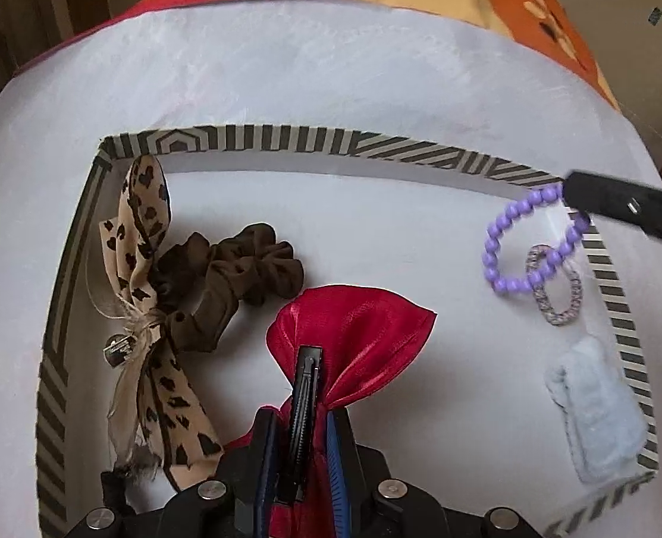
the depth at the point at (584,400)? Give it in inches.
6.2 inches
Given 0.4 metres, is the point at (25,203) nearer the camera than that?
yes
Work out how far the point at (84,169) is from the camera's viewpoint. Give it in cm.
19.6 centimetres
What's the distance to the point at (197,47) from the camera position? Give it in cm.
23.3 centimetres
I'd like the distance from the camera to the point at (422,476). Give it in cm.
14.8 centimetres
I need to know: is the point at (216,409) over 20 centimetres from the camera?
no
